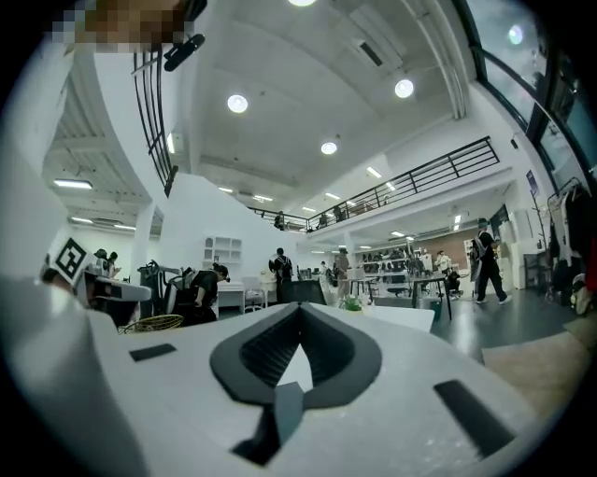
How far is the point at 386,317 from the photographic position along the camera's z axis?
0.846 meters

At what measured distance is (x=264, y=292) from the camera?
3.904 m

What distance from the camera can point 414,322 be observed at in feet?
2.238

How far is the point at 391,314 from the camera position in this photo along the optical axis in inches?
35.46

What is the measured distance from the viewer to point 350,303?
87.5 centimetres

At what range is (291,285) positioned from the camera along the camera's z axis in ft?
4.627
